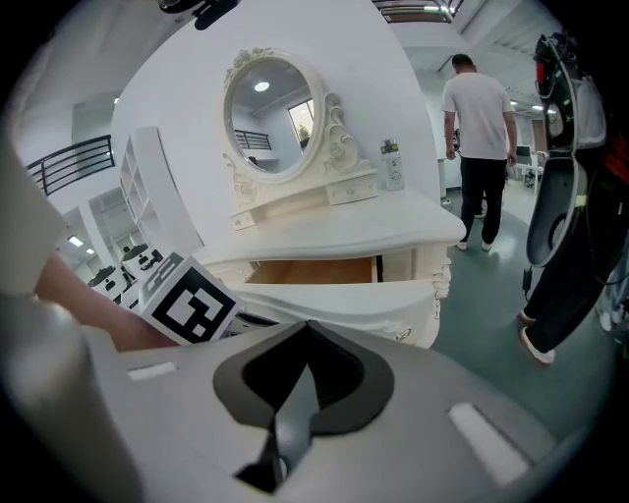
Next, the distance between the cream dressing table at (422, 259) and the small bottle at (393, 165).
~36.3 cm
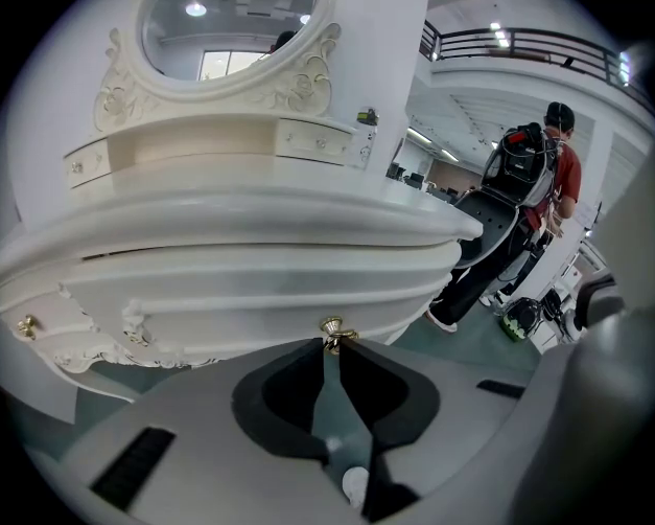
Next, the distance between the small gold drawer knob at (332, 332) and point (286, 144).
~34.8 cm
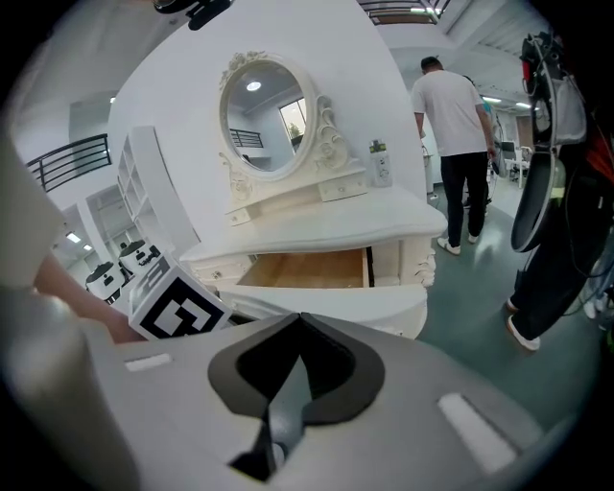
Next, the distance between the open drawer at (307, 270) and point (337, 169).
~43.2 cm
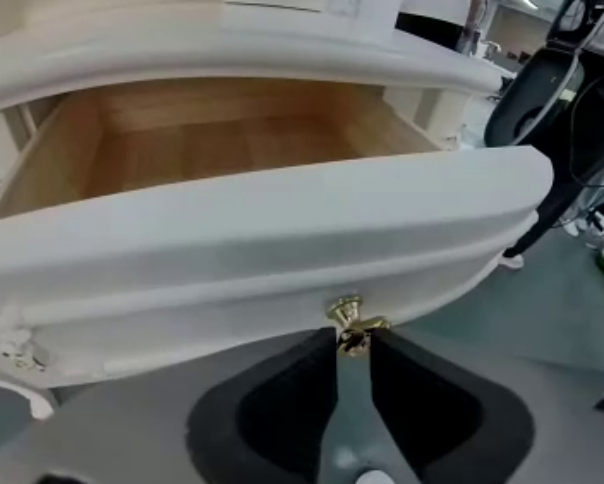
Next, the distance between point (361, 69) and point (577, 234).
~201.1 cm
